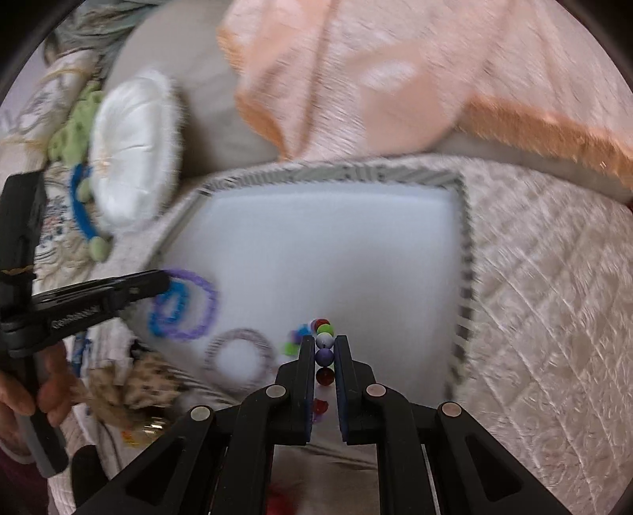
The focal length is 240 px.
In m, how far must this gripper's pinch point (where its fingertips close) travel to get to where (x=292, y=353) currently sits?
0.045

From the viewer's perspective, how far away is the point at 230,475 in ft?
0.129

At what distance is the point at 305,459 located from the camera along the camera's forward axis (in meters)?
0.128

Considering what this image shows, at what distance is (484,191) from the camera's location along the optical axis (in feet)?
0.674

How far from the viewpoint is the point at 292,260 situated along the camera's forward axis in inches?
8.66

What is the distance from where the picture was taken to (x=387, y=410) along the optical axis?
0.064 meters

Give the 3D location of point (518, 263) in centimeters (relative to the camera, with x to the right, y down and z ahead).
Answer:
(16.8, -1.5, 15.3)

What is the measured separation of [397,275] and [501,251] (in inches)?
3.91

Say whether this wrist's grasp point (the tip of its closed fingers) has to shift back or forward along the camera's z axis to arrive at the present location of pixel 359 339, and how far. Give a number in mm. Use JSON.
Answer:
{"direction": "forward", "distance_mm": 33}

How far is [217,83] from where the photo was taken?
0.304 meters

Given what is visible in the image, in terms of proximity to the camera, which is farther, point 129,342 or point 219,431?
point 129,342

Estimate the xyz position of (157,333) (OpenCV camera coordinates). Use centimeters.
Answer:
(-17.6, 5.7, 22.2)

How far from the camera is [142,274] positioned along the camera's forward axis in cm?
16.0

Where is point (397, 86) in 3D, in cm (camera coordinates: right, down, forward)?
(8.9, -21.8, 20.0)

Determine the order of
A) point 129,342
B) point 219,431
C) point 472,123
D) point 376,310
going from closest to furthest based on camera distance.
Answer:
1. point 219,431
2. point 376,310
3. point 472,123
4. point 129,342

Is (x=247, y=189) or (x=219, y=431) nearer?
(x=219, y=431)

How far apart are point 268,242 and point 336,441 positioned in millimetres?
192

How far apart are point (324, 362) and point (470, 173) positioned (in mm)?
267

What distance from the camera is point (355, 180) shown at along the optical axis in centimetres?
23.1

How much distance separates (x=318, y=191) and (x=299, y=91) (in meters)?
0.152

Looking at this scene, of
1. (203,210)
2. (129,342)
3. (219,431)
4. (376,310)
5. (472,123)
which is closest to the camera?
(219,431)

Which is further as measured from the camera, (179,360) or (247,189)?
(247,189)

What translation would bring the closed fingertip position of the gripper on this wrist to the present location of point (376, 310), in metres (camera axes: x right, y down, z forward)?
(0.040, -0.015, 0.041)

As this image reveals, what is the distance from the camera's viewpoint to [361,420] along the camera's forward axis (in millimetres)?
67

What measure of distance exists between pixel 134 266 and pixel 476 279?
1.546 ft

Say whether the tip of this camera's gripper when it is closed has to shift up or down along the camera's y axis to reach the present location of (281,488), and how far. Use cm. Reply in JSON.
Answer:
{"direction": "down", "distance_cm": 10.2}

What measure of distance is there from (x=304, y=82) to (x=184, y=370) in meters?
0.356
